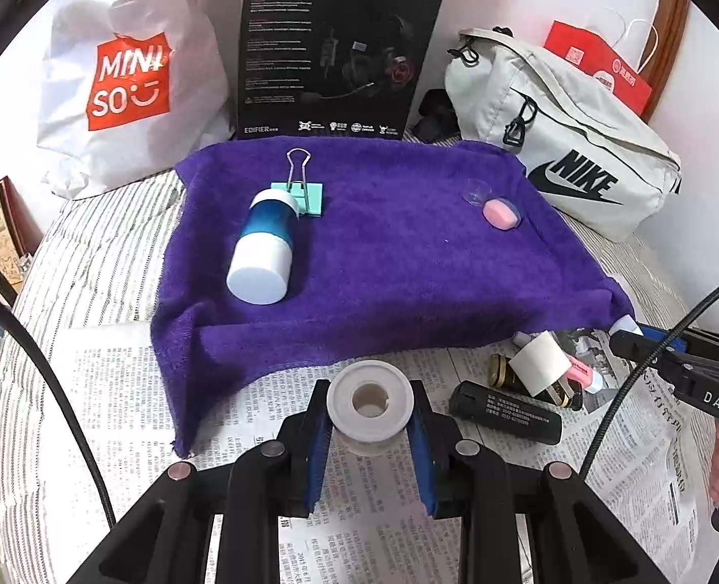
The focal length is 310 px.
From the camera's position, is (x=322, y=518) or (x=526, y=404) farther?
(x=526, y=404)

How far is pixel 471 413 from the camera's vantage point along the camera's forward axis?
0.505 feet

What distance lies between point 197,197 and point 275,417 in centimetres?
16.2

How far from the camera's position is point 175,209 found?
0.239 metres

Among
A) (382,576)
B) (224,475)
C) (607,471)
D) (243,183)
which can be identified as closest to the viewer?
(224,475)

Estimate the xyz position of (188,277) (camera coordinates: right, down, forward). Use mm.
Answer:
(-93, -9, 151)

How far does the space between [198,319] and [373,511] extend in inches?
4.98

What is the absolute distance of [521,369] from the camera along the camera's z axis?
165mm

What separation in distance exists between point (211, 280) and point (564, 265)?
0.972ft

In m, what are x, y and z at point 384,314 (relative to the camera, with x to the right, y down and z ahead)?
(0.012, 0.011, 0.157)

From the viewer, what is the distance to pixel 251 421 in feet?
0.475

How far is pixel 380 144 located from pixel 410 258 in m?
0.134

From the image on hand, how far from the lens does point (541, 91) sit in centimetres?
26.5

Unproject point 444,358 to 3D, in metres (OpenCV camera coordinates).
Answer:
(0.053, 0.041, 0.186)

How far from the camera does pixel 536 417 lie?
0.155 metres

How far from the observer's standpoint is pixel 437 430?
3.30 inches

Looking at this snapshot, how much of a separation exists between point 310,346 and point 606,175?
395mm

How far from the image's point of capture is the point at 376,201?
27.0 cm

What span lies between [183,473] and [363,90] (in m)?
0.378

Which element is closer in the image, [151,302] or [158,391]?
[158,391]

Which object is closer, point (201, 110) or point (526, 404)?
point (526, 404)

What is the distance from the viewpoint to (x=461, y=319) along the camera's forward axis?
0.165 metres

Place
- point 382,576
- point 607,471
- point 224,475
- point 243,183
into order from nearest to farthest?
point 224,475 → point 382,576 → point 607,471 → point 243,183
